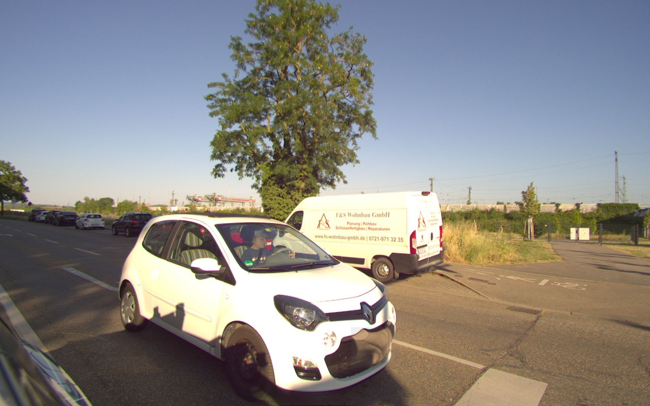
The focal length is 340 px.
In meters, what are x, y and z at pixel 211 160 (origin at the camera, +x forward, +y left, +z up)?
(22.47, 7.24, 2.68)

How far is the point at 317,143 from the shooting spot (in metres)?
20.5

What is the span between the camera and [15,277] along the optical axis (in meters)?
7.39

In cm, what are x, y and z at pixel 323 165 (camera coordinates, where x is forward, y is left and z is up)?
(2096, -21, 218)

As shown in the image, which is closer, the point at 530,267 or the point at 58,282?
the point at 58,282

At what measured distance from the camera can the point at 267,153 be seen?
24.6 m

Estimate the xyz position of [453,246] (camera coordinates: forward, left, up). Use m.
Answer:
(12.86, -5.10, -1.67)

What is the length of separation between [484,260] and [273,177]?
14.0 meters

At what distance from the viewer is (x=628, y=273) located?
1108cm

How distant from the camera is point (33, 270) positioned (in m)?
8.31

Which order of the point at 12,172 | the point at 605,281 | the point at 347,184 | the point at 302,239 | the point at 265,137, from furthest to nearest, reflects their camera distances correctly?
the point at 12,172 > the point at 265,137 > the point at 347,184 > the point at 605,281 > the point at 302,239

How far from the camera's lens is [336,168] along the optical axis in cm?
2076

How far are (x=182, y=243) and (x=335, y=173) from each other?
673 inches

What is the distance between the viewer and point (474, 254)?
1315 cm

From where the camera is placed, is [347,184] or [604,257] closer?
[604,257]

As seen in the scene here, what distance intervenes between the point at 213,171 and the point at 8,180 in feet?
234

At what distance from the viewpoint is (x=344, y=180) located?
2224cm

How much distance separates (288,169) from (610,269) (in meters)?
15.5

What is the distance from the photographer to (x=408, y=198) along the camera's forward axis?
28.9ft

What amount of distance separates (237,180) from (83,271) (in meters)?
14.7

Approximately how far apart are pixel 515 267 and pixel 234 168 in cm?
1893

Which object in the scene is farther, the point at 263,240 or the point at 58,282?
the point at 58,282

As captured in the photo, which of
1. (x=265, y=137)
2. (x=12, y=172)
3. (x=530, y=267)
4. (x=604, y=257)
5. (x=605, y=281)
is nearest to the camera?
(x=605, y=281)
